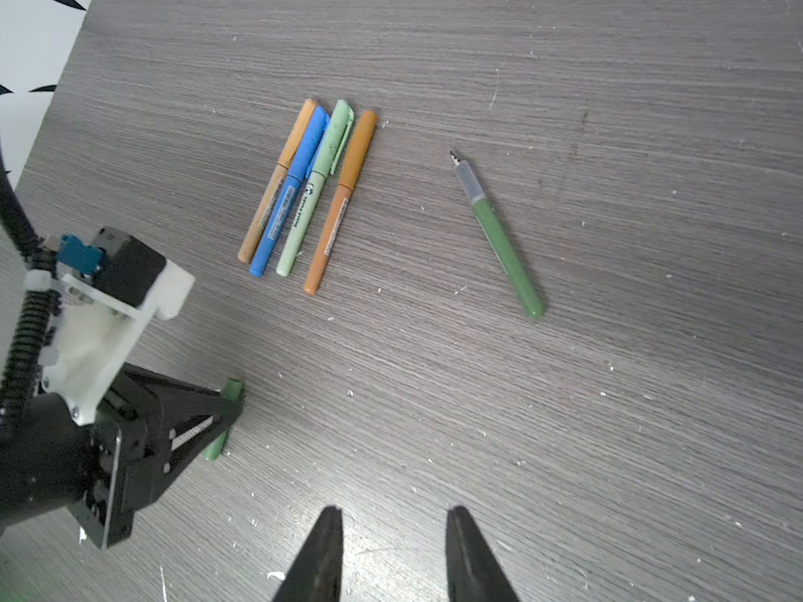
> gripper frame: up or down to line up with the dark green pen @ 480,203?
up
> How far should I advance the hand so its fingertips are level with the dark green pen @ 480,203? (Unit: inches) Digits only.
7.5
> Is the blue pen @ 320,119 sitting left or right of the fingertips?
left
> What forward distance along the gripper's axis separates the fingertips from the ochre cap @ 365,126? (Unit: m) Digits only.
0.259
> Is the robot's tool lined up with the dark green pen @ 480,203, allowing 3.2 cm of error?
No
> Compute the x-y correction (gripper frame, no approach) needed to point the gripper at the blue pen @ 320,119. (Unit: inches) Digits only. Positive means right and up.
(-2.3, 2.9)
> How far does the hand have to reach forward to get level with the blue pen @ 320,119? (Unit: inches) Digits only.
11.0
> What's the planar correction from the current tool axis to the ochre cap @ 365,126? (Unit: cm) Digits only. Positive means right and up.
(-2.0, 7.0)
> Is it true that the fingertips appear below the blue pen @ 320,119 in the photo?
Yes
